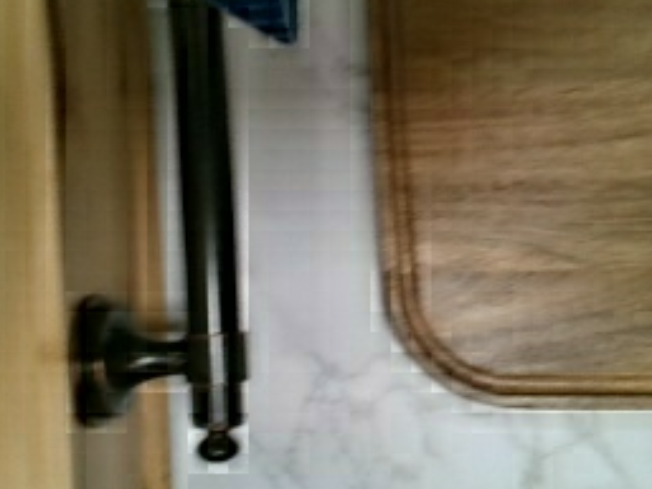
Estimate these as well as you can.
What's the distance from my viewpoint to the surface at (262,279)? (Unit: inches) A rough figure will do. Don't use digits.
Fifteen inches
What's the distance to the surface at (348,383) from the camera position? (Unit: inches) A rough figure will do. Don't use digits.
Fifteen inches
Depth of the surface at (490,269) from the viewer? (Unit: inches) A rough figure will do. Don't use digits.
Fourteen inches
